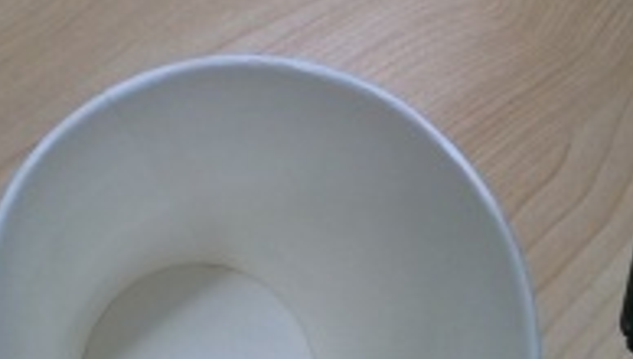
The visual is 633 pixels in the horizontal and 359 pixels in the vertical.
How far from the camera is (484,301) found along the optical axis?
10.3 centimetres

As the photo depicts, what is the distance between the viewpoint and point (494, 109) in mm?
206

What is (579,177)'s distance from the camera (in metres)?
0.204

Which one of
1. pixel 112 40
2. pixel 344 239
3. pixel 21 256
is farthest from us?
pixel 112 40

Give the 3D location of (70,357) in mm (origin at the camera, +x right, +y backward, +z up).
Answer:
(-48, -133, -35)

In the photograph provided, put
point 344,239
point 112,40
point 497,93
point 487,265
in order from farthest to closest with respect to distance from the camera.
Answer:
1. point 497,93
2. point 112,40
3. point 344,239
4. point 487,265

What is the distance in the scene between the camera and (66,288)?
0.107 m

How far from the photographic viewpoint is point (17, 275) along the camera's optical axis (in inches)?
3.15

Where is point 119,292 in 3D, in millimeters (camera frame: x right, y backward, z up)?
(-46, -158, -26)

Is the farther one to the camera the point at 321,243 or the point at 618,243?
the point at 618,243

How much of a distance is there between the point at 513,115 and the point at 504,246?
11.5cm

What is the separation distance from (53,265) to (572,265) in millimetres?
138

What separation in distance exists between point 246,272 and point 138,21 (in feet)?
0.249

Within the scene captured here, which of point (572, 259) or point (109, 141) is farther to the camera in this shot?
point (572, 259)

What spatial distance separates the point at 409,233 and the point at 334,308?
38mm

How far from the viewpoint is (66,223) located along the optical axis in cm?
10.5

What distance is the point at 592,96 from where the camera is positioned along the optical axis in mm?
217

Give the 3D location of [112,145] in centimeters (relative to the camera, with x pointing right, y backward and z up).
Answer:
(-3.0, -10.0, 0.5)

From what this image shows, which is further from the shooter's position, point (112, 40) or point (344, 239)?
point (112, 40)

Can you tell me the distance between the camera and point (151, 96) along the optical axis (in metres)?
0.096

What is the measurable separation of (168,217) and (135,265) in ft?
0.070

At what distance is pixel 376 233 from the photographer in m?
0.122

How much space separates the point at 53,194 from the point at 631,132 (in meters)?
0.175
